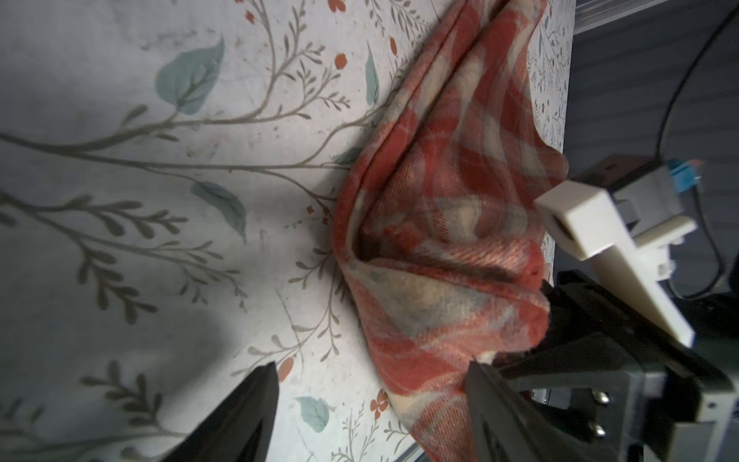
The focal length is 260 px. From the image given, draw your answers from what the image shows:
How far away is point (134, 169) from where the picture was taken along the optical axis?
0.265 ft

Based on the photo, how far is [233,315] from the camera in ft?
0.34

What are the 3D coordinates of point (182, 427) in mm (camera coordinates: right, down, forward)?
(-68, 67, 94)

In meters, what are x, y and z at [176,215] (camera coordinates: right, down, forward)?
(-0.066, -0.005, 0.089)

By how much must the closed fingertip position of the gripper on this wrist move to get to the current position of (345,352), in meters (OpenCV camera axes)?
(-0.014, 0.015, 0.054)

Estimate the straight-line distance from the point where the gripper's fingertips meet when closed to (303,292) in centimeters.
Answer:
5.0

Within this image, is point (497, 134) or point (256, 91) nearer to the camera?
point (256, 91)

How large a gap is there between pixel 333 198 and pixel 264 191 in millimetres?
37

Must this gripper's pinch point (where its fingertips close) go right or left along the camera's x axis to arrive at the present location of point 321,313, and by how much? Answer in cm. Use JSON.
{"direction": "left", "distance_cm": 2.5}

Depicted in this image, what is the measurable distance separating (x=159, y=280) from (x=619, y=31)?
89.9cm

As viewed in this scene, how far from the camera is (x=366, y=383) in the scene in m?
0.16

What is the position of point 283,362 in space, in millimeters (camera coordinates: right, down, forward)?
(-40, 58, 122)

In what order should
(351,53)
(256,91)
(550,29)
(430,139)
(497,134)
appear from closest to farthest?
(256,91) < (351,53) < (430,139) < (497,134) < (550,29)

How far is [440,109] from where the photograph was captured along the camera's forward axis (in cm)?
17.9

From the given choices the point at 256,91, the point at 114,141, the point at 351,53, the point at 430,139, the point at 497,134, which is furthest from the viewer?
the point at 497,134

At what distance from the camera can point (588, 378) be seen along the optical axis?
0.437ft

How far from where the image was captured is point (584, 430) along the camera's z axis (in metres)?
0.15

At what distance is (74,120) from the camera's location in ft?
0.23

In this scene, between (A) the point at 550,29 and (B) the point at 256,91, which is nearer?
(B) the point at 256,91

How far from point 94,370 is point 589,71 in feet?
2.90

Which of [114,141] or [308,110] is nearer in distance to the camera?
[114,141]

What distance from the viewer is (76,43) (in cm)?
7.1

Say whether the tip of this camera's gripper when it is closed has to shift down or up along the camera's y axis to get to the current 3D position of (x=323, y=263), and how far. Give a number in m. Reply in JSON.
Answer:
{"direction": "up", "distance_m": 0.035}

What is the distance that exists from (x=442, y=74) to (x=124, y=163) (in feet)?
0.61

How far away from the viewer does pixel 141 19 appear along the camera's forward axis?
0.262ft

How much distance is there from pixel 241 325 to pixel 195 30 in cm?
10.4
